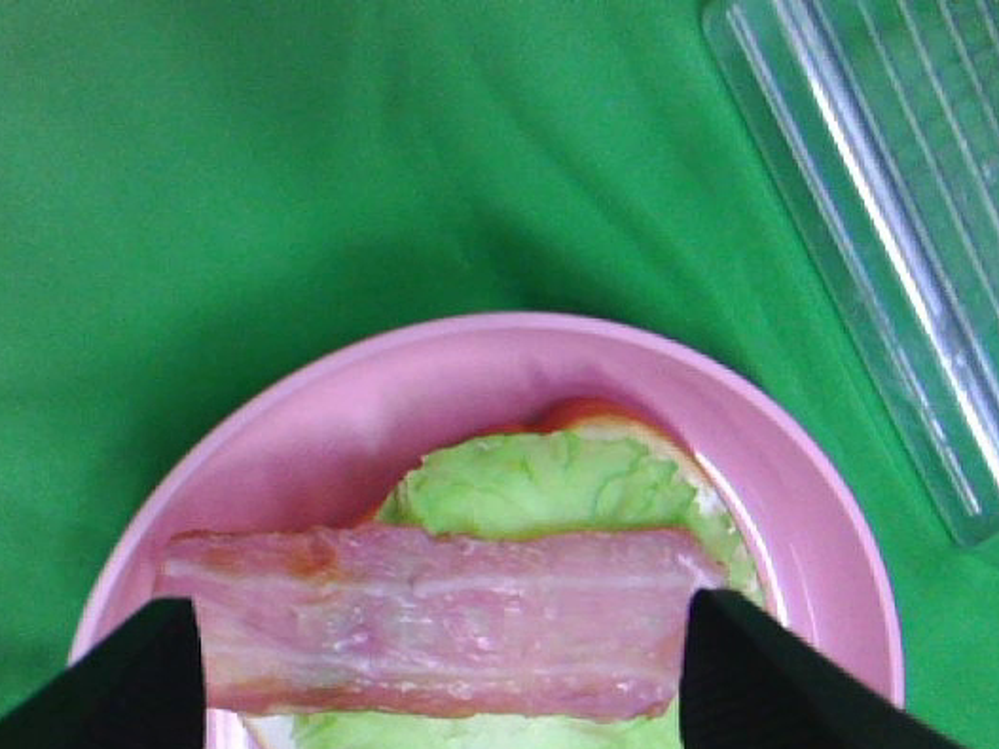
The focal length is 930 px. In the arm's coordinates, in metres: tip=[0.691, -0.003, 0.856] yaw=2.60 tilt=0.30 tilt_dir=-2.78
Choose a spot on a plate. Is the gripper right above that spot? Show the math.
Plate: pixel (319, 446)
Where the gripper would land: (341, 477)
Gap right in the image: about -0.006 m
Gap up in the image: about 0.008 m
Image right, in the arm's axes = (cos(yaw), sin(yaw)) = (cos(2.60), sin(2.60)) = (-0.857, 0.516)
Image up, in the arm's axes = (-sin(yaw), cos(yaw)) = (-0.516, -0.857)
Move = gap right * image right + gap up * image up = -0.006 * (-0.857, 0.516) + 0.008 * (-0.516, -0.857) = (0.001, -0.010) m
Goal = tip + move = (0.691, -0.003) + (0.001, -0.010) = (0.692, -0.013) m
Distance to move = sqrt(0.001^2 + (-0.010)^2) = 0.010 m
Lined up (within 0.02 m)? 0.010 < 0.02, so yes
